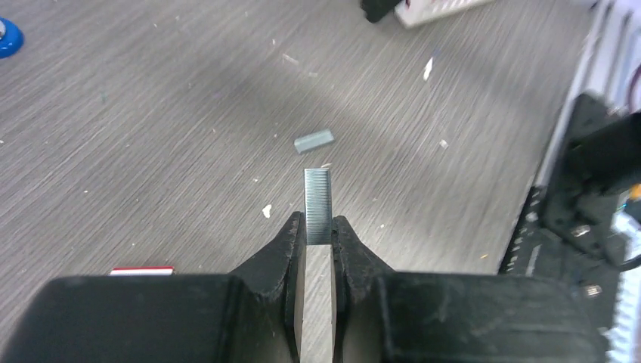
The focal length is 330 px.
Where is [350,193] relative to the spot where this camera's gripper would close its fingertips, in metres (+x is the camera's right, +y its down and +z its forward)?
(0.028, -0.010, 0.130)

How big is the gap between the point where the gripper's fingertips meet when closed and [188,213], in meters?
0.135

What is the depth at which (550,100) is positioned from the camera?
379 millimetres

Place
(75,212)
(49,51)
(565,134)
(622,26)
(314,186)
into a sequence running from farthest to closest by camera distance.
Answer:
(622,26) → (565,134) → (49,51) → (75,212) → (314,186)

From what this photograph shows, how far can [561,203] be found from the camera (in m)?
0.314

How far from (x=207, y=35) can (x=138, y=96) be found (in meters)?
0.087

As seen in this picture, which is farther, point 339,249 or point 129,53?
point 129,53

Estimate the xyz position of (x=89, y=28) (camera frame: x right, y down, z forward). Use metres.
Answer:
(-0.200, -0.134, 0.280)

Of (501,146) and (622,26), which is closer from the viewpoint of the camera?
(501,146)

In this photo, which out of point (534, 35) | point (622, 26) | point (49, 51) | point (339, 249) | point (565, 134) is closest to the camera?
point (339, 249)

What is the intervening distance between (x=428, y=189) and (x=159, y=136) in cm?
23.4

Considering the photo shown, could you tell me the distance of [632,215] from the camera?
335mm

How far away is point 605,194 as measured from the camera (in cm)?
32.3

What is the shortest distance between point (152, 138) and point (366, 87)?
20.1 centimetres

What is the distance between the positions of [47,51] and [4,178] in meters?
0.111

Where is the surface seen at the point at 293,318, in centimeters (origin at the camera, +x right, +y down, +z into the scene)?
(-0.7, 3.6, 8.6)

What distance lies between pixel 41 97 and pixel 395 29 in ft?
1.105

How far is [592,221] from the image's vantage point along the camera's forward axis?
310 millimetres

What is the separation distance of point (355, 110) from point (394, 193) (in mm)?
88

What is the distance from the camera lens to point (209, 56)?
0.972 ft

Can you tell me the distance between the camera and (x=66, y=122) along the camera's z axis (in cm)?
24.8

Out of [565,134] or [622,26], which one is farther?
[622,26]

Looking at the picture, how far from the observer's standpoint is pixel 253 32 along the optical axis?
0.317 meters

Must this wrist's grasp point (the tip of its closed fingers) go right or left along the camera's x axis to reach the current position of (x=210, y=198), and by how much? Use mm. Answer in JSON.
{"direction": "left", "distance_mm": 82}

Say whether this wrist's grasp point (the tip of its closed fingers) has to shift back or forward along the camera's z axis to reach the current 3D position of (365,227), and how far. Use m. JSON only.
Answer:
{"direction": "forward", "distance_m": 0.122}

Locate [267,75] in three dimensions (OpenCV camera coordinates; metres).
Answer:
(-0.049, -0.101, 0.303)

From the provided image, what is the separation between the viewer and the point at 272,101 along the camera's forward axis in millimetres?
294
